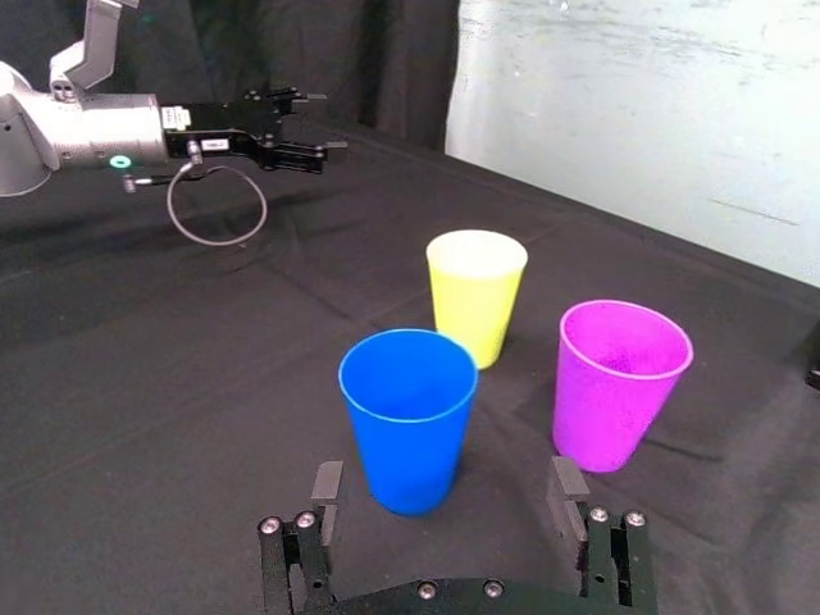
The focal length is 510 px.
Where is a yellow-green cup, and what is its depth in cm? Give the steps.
Location: (475, 295)
Opposite edges: (429, 284), (514, 308)
Span in pixels = sqrt((514 - 429)^2 + (308 - 284)^2) = 88 px
Real span: about 5.7 cm
Distance = focal length * real span / span in pixels = 510 * 5.7 / 88 = 33.0 cm
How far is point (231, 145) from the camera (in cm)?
42.6
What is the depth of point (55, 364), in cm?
35.8
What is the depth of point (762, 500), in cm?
26.9
